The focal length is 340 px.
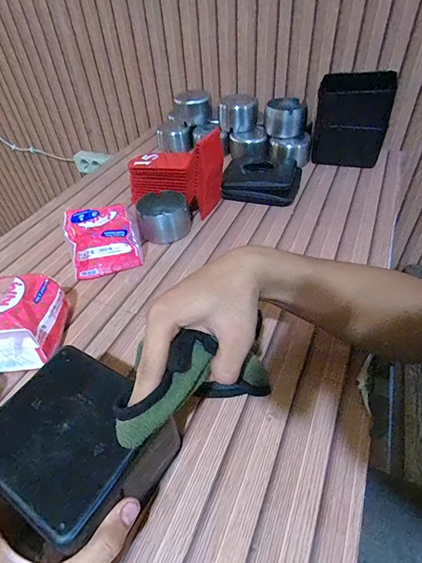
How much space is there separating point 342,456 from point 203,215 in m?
0.403

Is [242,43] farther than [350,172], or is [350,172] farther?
[242,43]

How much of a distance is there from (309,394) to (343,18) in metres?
0.671

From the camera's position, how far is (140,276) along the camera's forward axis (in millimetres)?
478

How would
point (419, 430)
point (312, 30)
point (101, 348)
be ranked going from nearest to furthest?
point (101, 348) → point (419, 430) → point (312, 30)

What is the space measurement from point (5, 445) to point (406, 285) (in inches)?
14.82

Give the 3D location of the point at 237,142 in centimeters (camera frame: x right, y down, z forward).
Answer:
(5.6, -28.7, 69.6)

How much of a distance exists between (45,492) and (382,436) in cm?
58.2

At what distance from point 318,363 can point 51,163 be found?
1183 mm

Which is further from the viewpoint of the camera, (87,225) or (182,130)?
(182,130)

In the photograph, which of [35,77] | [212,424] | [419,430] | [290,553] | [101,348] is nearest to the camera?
[290,553]

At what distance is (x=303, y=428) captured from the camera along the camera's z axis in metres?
0.319

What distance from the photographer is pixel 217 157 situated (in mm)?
523

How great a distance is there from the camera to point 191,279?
0.279 meters

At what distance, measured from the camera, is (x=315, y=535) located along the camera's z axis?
0.261 metres

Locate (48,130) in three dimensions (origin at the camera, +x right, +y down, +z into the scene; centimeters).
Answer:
(-52.5, -48.8, 109.1)

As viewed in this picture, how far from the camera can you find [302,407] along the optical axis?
333 mm

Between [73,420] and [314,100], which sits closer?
[73,420]

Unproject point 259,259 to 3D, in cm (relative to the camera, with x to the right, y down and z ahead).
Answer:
(4.1, -1.8, 28.6)

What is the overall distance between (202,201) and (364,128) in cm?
34.8

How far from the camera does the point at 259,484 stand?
0.289 meters

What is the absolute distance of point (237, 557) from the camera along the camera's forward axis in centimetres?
25.4

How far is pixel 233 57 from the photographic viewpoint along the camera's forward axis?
28.72 inches
